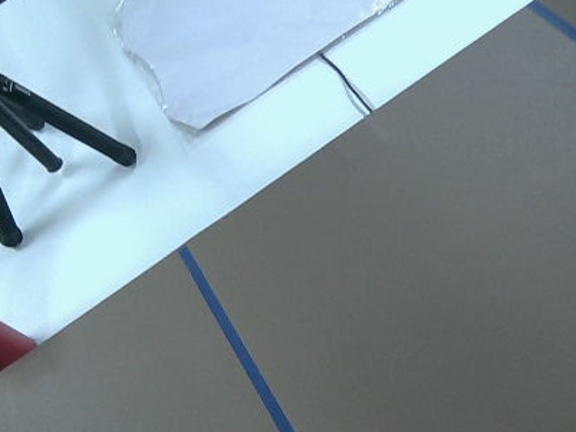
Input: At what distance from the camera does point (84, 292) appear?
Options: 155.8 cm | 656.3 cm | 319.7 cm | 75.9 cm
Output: 75.9 cm
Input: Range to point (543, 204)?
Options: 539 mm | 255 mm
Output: 539 mm
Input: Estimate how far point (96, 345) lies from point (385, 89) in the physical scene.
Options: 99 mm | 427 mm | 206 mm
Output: 427 mm
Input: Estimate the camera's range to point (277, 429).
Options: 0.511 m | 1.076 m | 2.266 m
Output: 0.511 m
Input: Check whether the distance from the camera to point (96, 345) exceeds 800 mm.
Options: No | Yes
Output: No
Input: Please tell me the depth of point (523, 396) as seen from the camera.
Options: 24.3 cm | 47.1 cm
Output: 47.1 cm
